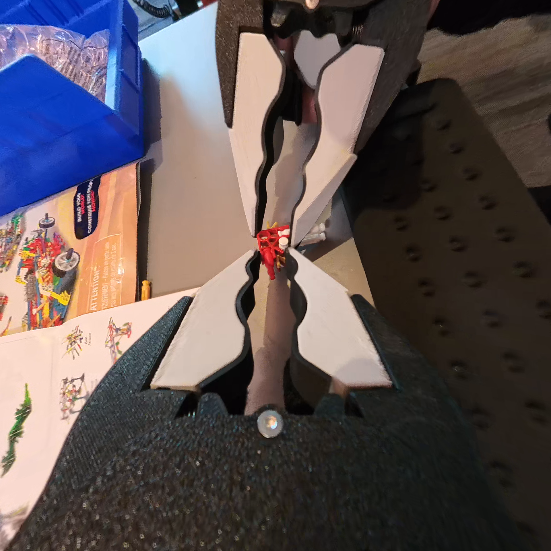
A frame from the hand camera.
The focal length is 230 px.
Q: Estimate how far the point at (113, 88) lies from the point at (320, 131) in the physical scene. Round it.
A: ~0.22 metres
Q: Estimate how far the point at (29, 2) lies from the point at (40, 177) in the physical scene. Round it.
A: ~0.20 metres
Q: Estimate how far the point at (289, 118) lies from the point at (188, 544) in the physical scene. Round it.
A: ~0.18 metres
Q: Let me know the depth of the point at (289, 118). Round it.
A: ~0.14 metres
